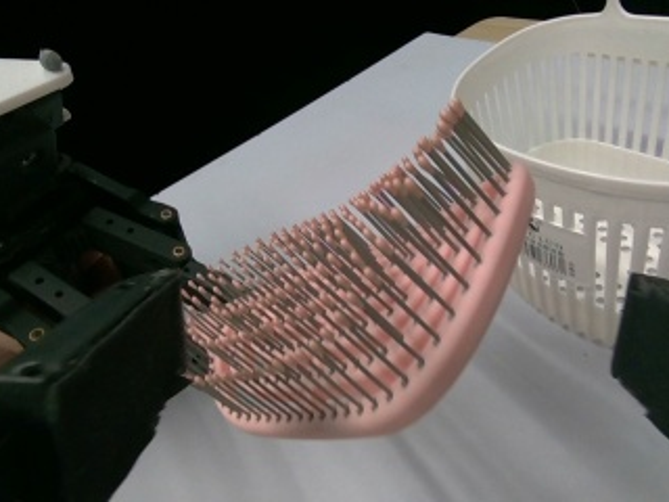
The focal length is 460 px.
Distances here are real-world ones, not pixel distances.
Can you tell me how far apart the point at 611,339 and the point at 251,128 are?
0.98 metres

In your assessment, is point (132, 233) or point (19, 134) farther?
point (132, 233)

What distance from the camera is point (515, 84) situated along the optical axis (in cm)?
24.6

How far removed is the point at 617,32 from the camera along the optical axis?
215 millimetres

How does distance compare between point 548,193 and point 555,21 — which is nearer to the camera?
point 548,193

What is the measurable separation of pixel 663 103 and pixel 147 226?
0.834ft

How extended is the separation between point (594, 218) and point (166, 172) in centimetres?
99.2

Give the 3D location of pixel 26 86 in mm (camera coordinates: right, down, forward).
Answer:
(-96, -51, 145)

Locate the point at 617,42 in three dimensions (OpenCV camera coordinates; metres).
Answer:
(0.141, -0.103, 0.218)

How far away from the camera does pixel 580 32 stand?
228 millimetres

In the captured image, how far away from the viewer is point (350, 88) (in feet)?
1.67

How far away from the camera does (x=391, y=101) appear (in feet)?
1.48

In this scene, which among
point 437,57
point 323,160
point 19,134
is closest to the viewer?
point 19,134

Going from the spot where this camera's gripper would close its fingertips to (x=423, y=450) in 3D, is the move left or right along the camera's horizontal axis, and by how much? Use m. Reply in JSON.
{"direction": "right", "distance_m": 0.027}

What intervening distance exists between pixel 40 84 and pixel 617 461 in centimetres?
24.5

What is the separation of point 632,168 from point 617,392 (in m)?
0.13

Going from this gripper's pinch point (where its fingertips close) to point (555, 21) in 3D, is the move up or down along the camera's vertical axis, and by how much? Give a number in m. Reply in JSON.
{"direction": "up", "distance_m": 0.125}

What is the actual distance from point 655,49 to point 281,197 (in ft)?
0.92

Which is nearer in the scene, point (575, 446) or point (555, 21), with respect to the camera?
point (575, 446)

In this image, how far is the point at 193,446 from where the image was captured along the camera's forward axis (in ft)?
0.82

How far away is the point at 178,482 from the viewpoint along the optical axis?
0.24 meters

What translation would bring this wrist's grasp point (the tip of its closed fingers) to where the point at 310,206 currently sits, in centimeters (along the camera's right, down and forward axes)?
(-3.3, -4.3, 26.0)

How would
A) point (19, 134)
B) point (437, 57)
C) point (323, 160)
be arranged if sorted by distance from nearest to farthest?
point (19, 134) → point (323, 160) → point (437, 57)

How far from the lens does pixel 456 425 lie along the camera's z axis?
0.671ft

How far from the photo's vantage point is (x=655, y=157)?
235 mm

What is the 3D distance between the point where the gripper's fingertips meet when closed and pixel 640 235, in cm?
9.4

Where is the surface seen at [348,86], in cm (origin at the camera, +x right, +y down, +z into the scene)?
(1.6, -18.7, 51.6)
